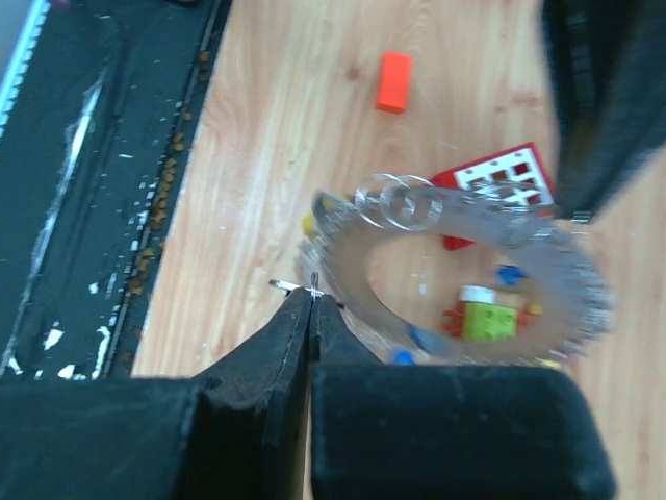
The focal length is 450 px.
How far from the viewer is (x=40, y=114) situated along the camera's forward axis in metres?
0.34

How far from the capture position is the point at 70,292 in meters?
0.33

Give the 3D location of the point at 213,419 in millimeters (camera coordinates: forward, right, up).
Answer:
(43, -12, -16)

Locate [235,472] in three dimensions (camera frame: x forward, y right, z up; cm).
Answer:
(5.3, -1.2, -2.6)

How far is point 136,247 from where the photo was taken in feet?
1.13

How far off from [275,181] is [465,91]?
0.20 m

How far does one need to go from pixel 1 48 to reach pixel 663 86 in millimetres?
426

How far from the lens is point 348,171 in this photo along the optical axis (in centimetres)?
38.2

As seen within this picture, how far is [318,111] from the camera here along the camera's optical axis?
384 millimetres

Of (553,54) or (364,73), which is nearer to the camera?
(553,54)

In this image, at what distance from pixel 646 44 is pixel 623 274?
0.38 metres

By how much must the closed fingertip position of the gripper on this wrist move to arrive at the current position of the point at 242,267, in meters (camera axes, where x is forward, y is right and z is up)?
(0.206, -0.065, 0.003)

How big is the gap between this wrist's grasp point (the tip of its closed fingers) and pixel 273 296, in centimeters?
21.2

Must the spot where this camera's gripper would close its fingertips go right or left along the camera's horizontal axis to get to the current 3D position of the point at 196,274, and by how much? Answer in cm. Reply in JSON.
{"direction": "left", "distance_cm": 10.0}

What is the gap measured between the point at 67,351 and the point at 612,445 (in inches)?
18.05

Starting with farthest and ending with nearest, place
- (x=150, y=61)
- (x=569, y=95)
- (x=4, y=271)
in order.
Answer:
1. (x=150, y=61)
2. (x=4, y=271)
3. (x=569, y=95)

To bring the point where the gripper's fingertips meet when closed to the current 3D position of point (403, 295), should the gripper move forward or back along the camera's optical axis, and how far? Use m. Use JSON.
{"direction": "forward", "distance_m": 0.227}

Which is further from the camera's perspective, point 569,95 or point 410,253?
point 410,253

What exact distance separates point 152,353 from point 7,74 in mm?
242

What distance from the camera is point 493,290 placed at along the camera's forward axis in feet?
1.26

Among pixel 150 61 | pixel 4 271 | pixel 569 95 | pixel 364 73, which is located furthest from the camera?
pixel 364 73

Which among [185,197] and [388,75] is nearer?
[185,197]

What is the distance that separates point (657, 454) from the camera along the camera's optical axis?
40.0cm

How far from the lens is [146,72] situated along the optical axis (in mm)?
360

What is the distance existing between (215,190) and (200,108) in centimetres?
7.1

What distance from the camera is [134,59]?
0.36 metres

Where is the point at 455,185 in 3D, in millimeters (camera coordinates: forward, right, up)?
(362, 99, 52)
